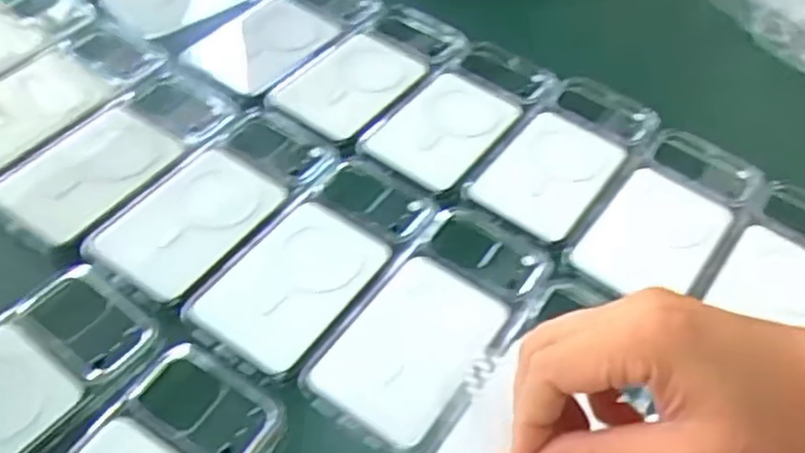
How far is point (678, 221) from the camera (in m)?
0.49
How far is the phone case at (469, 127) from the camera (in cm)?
53.8
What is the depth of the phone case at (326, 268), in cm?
44.9
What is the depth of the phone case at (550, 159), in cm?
52.3
